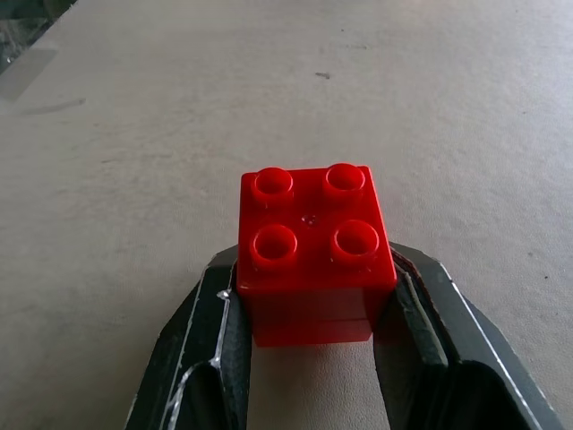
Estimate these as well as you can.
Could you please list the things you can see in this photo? I can see a red toy brick, two dark gripper fingers and a plain greyish surface.
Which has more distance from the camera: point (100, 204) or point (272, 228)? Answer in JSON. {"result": "point (100, 204)"}
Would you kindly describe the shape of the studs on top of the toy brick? The studs are round, like short cylinders with hollow centres.
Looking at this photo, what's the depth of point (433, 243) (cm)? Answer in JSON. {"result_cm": 11.6}
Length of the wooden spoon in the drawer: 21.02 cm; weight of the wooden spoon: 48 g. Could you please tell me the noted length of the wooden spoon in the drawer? 21.02 cm
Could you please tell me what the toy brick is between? The toy brick is between the two fingers of the gripper.
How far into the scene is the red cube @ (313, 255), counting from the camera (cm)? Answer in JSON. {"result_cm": 7.2}
